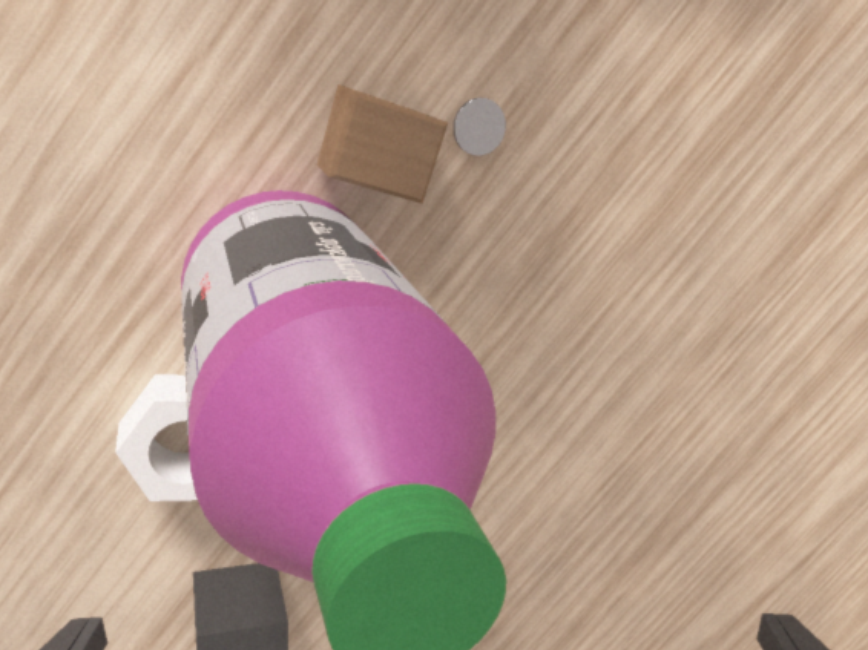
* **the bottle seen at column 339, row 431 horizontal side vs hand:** left
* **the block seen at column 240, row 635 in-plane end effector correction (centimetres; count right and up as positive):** [-7, -11]
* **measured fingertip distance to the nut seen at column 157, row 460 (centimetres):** 16
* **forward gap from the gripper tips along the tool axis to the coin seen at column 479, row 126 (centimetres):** 17
